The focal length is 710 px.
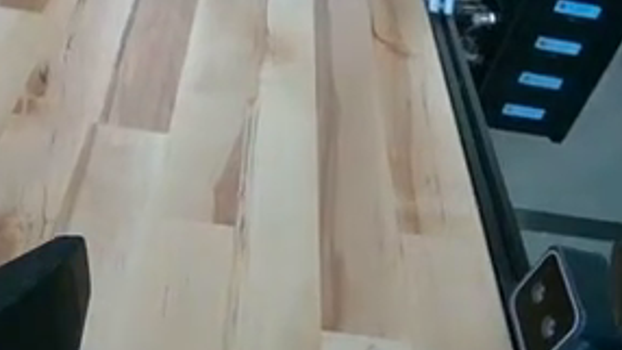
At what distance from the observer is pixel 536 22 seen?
2.320 feet

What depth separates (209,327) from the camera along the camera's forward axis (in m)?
0.321

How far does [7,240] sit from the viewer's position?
0.330m

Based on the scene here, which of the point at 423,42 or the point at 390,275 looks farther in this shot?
the point at 423,42

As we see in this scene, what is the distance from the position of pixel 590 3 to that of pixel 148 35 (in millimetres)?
451

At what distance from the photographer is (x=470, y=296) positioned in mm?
368

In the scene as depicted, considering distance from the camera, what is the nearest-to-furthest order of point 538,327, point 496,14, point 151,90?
point 538,327
point 151,90
point 496,14

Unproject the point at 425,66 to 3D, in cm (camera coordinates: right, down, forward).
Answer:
(8.4, -8.0, 52.0)

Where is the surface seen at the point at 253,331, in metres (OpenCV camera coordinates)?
(-0.027, 0.071, 0.324)

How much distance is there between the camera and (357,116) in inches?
18.04

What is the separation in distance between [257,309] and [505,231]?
0.159 meters

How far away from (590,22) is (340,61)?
33.6cm

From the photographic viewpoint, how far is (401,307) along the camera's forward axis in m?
0.353

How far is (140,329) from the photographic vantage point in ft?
1.023

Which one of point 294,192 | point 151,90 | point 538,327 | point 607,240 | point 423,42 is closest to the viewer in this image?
point 538,327

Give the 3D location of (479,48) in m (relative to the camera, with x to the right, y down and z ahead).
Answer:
(0.177, -0.133, 0.743)

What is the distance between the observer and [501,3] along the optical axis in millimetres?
712

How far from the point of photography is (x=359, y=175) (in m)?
0.417

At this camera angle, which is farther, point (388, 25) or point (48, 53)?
point (388, 25)

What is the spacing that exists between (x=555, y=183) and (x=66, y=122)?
170.4cm

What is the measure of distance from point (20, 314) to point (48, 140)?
0.322 m

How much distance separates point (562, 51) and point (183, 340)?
0.556 meters
